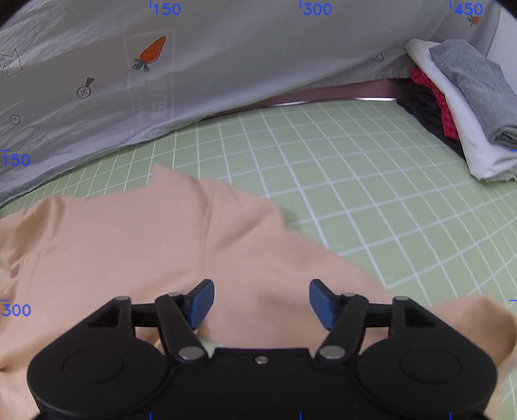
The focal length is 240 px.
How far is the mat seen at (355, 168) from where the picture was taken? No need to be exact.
roughly 294 mm
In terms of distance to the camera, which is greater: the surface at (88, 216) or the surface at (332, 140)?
the surface at (332, 140)
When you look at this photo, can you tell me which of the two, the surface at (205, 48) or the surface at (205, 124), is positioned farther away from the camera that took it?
the surface at (205, 124)
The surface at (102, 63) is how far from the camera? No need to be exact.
roughly 253 mm
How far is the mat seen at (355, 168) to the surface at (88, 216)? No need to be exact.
roughly 375 mm
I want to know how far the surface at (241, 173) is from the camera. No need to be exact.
roughly 299 mm
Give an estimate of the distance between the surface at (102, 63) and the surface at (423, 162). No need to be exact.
roughly 528 mm
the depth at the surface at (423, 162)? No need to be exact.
roughly 303 mm
